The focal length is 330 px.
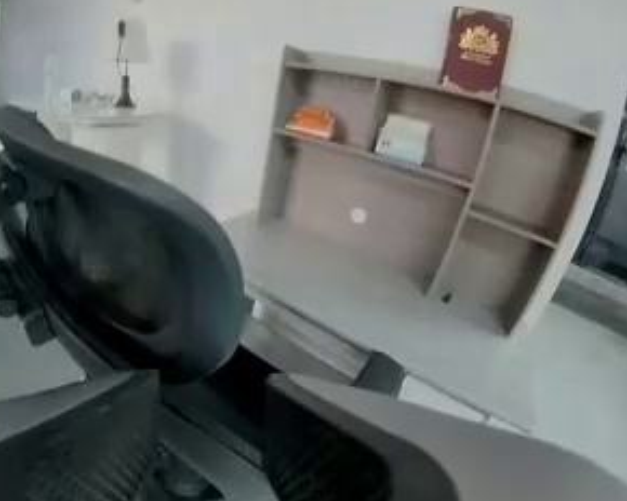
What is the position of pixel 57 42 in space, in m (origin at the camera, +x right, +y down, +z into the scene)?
(-1.736, -1.516, 1.577)

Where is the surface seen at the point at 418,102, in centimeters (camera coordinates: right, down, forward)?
(32.7, -42.6, 94.4)

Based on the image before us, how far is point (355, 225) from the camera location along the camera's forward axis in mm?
1173

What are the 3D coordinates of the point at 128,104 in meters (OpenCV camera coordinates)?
(-0.750, -0.622, 1.140)

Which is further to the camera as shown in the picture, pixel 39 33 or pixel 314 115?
pixel 39 33

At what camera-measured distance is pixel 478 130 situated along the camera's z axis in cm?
90.1

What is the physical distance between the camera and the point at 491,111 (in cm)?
86.3

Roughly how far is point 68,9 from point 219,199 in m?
1.80

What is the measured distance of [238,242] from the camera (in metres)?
1.04

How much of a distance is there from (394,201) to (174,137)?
3.391 feet

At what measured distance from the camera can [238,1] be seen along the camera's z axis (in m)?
1.03

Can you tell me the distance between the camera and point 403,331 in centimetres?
83.4

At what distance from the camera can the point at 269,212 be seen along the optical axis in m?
1.23

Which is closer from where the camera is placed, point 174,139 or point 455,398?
point 455,398

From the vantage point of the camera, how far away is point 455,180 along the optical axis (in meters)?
0.89

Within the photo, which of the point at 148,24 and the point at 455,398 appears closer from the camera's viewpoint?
the point at 455,398

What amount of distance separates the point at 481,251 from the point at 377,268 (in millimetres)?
315

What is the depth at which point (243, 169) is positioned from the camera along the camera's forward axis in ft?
4.24

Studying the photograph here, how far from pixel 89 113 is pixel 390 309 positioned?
1.25 m

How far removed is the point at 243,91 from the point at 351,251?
0.73 m

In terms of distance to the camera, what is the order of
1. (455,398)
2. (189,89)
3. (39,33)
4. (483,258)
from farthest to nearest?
1. (39,33)
2. (189,89)
3. (483,258)
4. (455,398)

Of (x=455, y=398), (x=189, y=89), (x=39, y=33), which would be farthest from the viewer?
(x=39, y=33)

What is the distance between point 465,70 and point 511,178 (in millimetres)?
315
